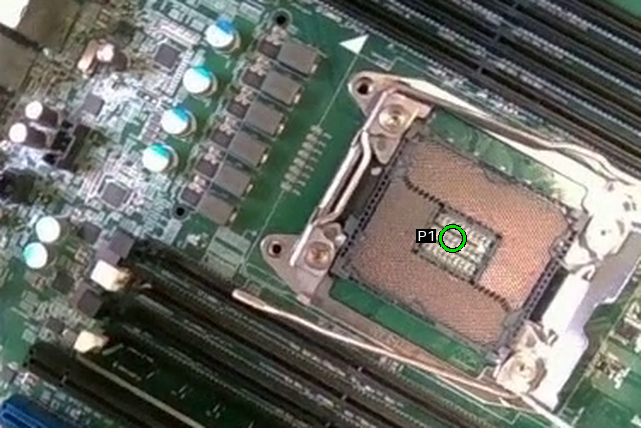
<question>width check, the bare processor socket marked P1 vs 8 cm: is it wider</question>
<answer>No</answer>
